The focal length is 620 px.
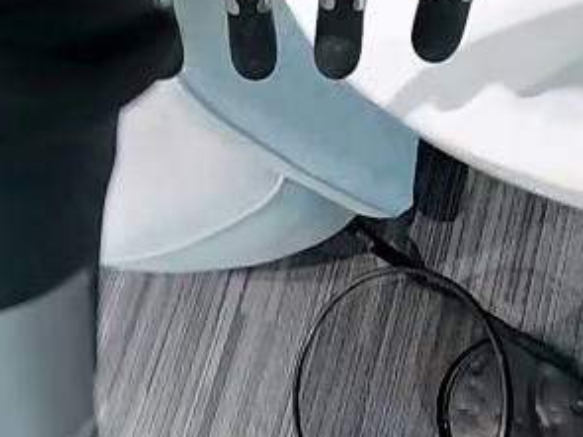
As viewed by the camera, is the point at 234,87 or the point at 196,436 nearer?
the point at 234,87

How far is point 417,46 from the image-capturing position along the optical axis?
157 millimetres

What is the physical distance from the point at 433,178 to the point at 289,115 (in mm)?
352

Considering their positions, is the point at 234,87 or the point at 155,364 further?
the point at 155,364

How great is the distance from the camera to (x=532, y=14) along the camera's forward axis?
0.201 meters

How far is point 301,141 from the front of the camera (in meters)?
0.625

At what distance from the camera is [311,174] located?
64.1cm

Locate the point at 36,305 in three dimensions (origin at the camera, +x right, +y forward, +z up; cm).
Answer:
(-2.7, 6.4, -0.9)

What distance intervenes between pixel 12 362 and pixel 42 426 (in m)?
0.011

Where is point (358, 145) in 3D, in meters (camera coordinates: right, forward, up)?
(0.077, 0.717, 0.085)

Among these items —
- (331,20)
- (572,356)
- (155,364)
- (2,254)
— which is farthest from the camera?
(155,364)

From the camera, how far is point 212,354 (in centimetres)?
103.9

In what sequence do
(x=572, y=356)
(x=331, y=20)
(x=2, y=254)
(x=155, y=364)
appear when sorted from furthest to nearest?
1. (x=155, y=364)
2. (x=572, y=356)
3. (x=331, y=20)
4. (x=2, y=254)

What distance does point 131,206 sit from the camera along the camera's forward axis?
67.6 centimetres

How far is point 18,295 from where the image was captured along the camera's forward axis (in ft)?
0.201

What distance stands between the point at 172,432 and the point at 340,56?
0.992 metres

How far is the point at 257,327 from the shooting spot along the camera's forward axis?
0.999 metres

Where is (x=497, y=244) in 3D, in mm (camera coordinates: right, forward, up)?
(261, 830, -31)

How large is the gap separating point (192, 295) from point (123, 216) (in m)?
0.451

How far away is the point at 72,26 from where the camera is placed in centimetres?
5.5

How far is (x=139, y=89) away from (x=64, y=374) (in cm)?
3.5

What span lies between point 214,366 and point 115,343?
29.9 centimetres

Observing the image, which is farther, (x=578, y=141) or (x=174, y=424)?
(x=174, y=424)
